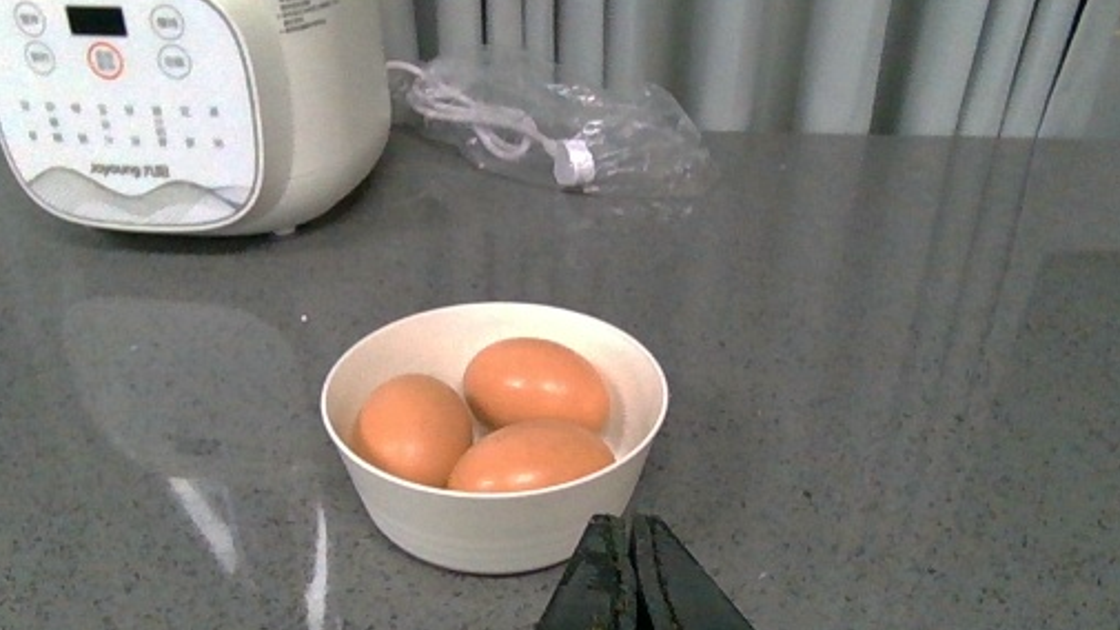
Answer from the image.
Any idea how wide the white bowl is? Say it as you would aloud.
Eleven centimetres.

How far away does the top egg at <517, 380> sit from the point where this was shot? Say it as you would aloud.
Thirty-three centimetres.

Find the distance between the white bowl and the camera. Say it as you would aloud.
Twenty-seven centimetres.

